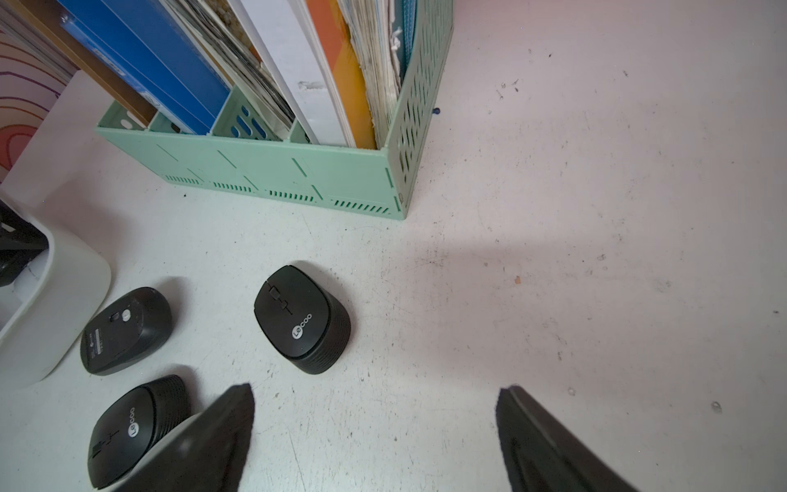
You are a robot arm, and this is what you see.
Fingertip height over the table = 12.9 cm
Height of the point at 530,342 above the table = 0.0 cm
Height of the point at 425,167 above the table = 0.0 cm
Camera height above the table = 23.4 cm
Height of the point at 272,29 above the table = 15.1 cm
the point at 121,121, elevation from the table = 7.5 cm
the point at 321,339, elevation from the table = 2.9 cm
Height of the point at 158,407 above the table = 2.3 cm
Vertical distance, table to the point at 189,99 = 9.9 cm
